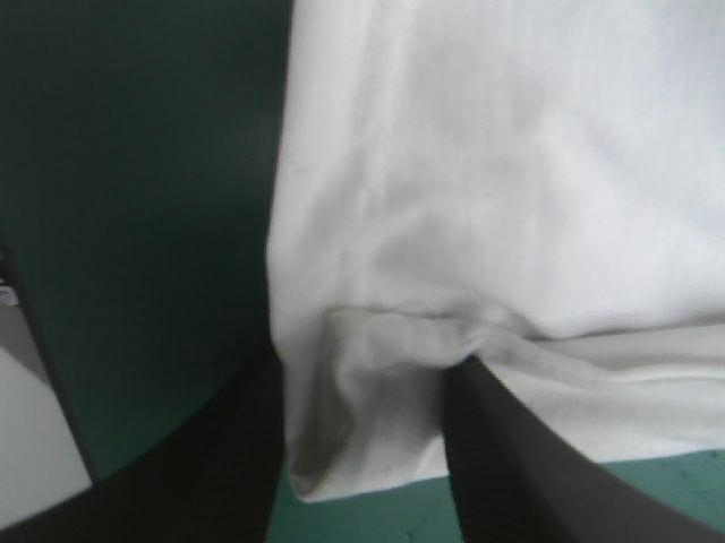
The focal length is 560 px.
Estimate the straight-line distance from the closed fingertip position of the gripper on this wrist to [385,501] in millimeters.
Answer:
29

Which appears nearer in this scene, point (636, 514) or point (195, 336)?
point (636, 514)

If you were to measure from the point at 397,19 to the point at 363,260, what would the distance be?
39mm

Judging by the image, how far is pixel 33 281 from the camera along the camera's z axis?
111mm

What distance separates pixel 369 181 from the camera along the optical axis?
92mm

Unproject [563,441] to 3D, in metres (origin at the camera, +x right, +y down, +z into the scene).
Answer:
(0.030, 0.030, 0.085)

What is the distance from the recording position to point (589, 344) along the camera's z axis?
0.11 metres

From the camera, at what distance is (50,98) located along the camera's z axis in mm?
98

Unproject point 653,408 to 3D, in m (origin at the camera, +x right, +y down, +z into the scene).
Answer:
(0.057, 0.032, 0.111)

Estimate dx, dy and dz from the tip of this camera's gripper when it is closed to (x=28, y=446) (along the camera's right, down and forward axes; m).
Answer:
(-0.076, 0.013, 0.005)

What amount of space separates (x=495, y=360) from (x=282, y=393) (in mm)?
42

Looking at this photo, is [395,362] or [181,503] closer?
[181,503]

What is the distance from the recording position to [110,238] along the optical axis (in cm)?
10.7

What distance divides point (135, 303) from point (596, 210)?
0.09 meters

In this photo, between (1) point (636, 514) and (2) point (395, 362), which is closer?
(1) point (636, 514)

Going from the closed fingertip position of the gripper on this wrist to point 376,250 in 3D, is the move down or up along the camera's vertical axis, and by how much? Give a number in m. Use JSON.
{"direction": "up", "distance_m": 0.031}

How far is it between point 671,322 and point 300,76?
8.1 centimetres

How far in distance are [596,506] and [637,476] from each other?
2.65 inches

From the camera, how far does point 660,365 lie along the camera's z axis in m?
0.10

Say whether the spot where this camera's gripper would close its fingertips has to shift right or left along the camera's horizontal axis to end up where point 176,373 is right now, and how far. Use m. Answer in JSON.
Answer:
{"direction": "left", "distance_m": 0.040}

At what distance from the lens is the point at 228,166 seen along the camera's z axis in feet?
0.33

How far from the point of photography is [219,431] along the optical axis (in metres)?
0.09

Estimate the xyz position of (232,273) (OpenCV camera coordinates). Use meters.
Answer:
(-0.025, 0.005, 0.110)

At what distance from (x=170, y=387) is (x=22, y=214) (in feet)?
0.15

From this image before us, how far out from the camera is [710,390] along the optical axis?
0.11 m
